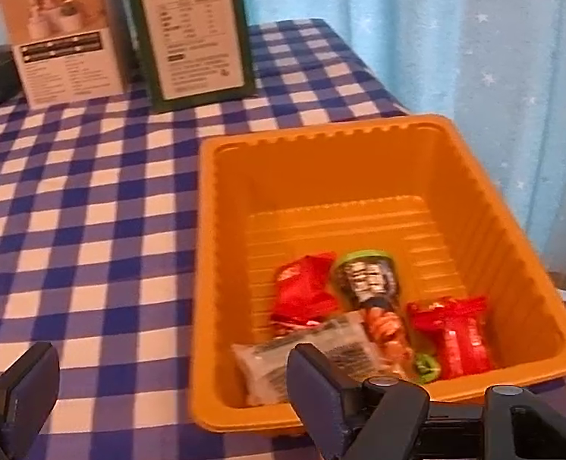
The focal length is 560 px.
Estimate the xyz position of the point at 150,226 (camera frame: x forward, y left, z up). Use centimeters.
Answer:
(49.2, 11.6, 0.3)

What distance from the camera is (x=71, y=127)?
64.5 cm

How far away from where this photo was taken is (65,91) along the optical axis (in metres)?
0.694

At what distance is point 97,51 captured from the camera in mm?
667

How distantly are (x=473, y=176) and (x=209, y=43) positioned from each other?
34.6cm

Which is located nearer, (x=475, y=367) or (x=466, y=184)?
(x=475, y=367)

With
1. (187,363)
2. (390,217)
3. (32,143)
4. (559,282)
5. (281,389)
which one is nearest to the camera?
(281,389)

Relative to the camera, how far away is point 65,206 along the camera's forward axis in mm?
522

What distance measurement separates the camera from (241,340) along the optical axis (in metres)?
0.361

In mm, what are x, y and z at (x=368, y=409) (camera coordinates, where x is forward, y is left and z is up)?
(96, -16, -31)

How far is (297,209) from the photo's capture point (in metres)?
0.496

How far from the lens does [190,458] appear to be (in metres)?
0.319

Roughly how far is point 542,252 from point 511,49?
0.533 m

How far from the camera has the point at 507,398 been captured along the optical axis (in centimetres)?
8.8

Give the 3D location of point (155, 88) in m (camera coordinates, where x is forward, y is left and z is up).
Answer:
(0.632, 0.144, 0.164)

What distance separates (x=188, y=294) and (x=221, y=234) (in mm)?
62

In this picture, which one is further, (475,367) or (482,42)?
(482,42)

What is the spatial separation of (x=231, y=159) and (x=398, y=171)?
146mm

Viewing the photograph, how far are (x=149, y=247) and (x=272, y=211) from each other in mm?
110

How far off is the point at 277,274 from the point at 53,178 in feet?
0.926

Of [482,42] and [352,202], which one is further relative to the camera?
[482,42]

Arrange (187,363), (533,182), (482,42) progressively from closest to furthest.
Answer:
(187,363) → (482,42) → (533,182)

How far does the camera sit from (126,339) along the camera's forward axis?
1.296 feet
